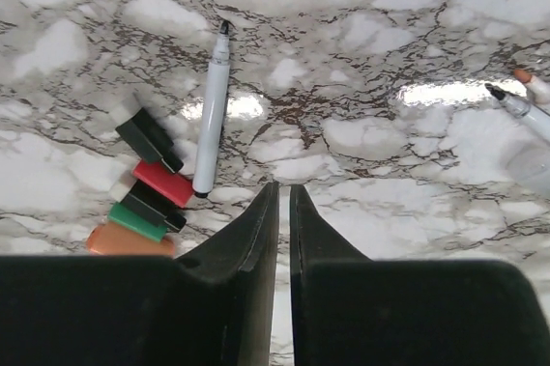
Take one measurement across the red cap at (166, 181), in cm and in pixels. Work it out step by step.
Real size: about 2.9 cm
Opposite edges: (139, 163), (189, 197)
Apparent size = sqrt((189 - 139)^2 + (197 - 163)^2) = 60 px
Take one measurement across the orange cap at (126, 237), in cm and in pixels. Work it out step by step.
Real size: about 4.2 cm
Opposite edges: (88, 237), (170, 239)
Apparent size = sqrt((170 - 88)^2 + (239 - 237)^2) = 82 px
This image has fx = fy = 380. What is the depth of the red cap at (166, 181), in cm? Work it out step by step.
Distance from the camera = focal length * real size / apparent size = 380 * 2.9 / 60 = 18.4 cm
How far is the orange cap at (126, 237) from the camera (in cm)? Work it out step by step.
Distance from the camera = focal length * real size / apparent size = 380 * 4.2 / 82 = 19.5 cm
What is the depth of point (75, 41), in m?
0.163
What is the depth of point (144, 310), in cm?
3.1
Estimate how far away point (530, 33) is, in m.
0.155
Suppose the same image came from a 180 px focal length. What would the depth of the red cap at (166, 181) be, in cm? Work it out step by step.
Distance from the camera = focal length * real size / apparent size = 180 * 2.9 / 60 = 8.7 cm
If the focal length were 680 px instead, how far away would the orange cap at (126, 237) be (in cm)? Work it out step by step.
Distance from the camera = focal length * real size / apparent size = 680 * 4.2 / 82 = 34.8 cm
